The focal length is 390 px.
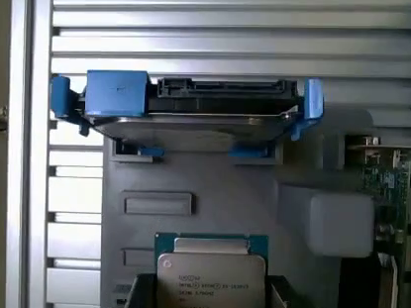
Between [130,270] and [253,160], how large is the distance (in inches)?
5.07

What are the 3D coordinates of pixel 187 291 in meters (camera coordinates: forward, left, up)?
(0.134, 0.006, -0.048)

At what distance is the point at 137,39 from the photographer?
1.073ft

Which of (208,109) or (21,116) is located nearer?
(208,109)

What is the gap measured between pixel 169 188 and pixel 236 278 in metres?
0.184

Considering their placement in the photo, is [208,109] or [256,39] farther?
[256,39]

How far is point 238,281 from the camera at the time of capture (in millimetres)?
134

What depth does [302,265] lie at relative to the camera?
310mm

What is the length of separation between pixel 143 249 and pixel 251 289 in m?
0.180

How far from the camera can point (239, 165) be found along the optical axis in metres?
0.314

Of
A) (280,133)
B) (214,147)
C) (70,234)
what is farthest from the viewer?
(70,234)

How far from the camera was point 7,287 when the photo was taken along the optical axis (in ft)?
1.030

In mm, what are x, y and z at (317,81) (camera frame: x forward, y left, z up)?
(159, -44, 28)

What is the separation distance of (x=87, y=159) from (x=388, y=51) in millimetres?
259

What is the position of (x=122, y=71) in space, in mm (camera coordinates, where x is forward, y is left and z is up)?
(164, 35, 35)

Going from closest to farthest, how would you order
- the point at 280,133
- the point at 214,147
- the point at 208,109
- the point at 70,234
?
the point at 208,109
the point at 280,133
the point at 214,147
the point at 70,234

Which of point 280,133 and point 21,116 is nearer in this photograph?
point 280,133

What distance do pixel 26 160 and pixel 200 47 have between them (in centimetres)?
17.5

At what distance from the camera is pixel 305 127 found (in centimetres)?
18.1

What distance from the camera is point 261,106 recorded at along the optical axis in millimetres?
169

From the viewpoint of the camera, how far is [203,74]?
32.6cm

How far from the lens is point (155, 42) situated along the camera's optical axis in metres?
0.327

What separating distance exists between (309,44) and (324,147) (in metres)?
0.085
